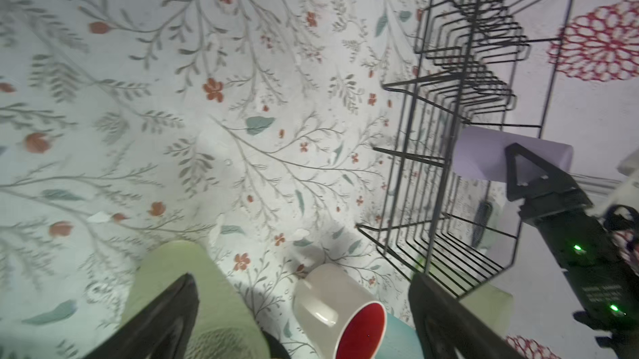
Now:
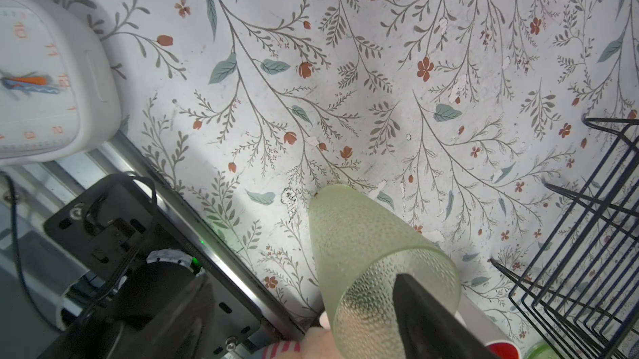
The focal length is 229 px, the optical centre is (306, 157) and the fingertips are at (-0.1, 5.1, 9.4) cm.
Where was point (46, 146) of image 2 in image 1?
out of view
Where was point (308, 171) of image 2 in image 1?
[113, 251]
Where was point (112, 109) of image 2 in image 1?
out of view
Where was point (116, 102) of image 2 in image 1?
out of view
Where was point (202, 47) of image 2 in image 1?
out of view
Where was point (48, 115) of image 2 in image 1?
out of view
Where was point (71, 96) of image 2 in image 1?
out of view
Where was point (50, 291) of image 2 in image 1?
out of view
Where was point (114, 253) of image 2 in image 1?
out of view
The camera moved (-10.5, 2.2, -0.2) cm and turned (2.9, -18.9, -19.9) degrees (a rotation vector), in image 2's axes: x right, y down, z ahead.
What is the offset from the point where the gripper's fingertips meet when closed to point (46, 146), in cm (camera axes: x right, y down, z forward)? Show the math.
Same point in image 1: out of view, so can't triangulate
Depth ≈ 14.4 cm
Right of the camera ≈ -16.5 cm
Down from the camera ≈ -0.7 cm
From the fingertips = (right, down, depth) − fingertips = (-16.5, -0.7, 14.4) − (-0.1, 5.1, 9.4) = (-16.4, -5.8, 5.0) cm
Between the fingers? no
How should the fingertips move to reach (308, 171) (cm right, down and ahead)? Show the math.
Same point in image 1: (113, 251)
Lens distortion: small
With the camera's turn undone = (113, 251) rotated by (-2.9, 18.9, 19.9) degrees = (197, 197)
Disparity in x = 197 − 308 = -111 px
Pixels from centre = 197 − 306 = -109 px
Depth = (focal length × move right − pixels from centre × move ahead) / disparity = (229 × (-10.5) − (-109) × (-0.2)) / (-111) = (-2404.5 − 21.8) / (-111) = -2426.3 / (-111) = 21.9 cm
Right of the camera = (x − centre x) × depth / focal length = (308 − 306) × 21.9 / 229 = 0.2 cm
Down from the camera = (y − centre y) × depth / focal length = (171 − 157) × 21.9 / 229 = 1.3 cm
From the fingertips = (right, down, depth) − fingertips = (0.2, 1.3, 21.9) − (-0.1, 5.1, 9.4) = (0.3, -3.8, 12.5) cm
Between the fingers? no
